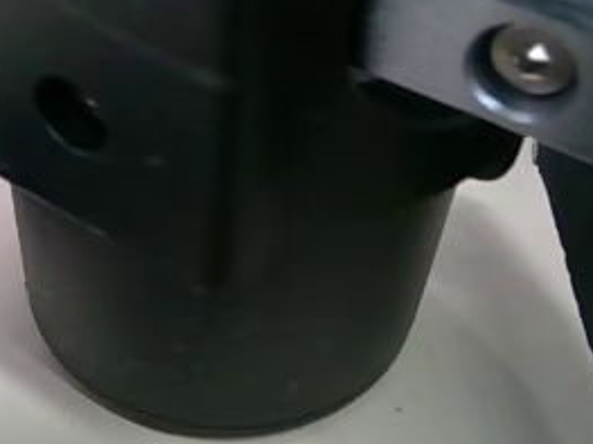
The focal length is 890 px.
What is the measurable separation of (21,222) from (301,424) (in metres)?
0.037

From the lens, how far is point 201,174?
0.179ft

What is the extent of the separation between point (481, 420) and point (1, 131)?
6.2cm

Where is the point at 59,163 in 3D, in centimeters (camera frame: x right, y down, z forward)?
(-1.6, -0.4, 6.0)

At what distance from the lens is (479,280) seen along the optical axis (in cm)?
11.1

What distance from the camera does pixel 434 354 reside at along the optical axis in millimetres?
105

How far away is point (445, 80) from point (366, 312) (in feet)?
0.111

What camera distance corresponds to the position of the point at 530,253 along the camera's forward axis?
4.48 inches

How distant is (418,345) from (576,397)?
0.017 m

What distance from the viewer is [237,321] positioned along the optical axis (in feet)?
0.263

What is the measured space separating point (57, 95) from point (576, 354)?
7.0cm

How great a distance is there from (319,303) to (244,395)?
15mm

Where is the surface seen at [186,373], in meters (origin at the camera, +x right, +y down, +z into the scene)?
(-0.011, 0.014, 0.087)

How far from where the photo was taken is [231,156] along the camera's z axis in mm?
54

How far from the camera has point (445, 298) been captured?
11.0 cm

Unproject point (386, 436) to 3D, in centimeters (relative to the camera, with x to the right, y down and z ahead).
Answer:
(0.9, 2.2, 9.9)

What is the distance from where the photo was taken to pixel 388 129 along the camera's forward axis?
0.212 feet

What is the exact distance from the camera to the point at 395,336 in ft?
0.320
